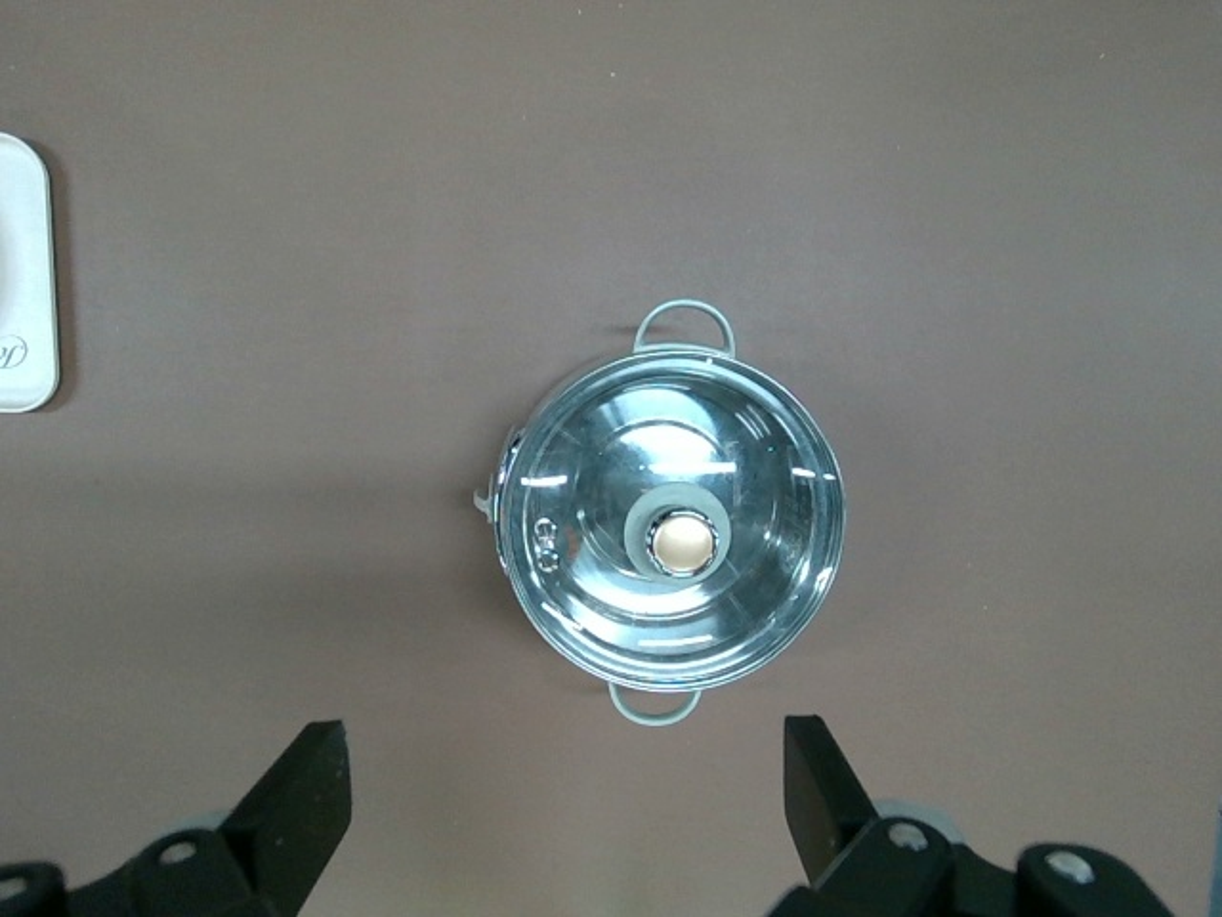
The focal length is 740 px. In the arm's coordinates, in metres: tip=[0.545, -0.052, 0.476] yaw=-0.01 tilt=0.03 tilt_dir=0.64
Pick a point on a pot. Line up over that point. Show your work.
Pot: at (663, 505)
Going straight down, the gripper lands at: (584, 484)
Offset right in the image: about 0.052 m
Offset up in the image: about 0.000 m
Image right, in the arm's axes = (cos(yaw), sin(yaw)) = (cos(-0.01), sin(-0.01)) = (1.000, -0.010)
Image up, in the arm's axes = (-sin(yaw), cos(yaw)) = (0.010, 1.000)
Move = offset right * image right + offset up * image up = 0.052 * (1.000, -0.010) + 0.000 * (0.010, 1.000) = (0.052, -0.001) m
New position = tip + move = (0.545, -0.052) + (0.052, -0.001) = (0.597, -0.053) m
Distance to move = sqrt(0.052^2 + (-0.001)^2) = 0.052 m
Lined up already (within 0.02 m)? 0.052 >= 0.02, so no
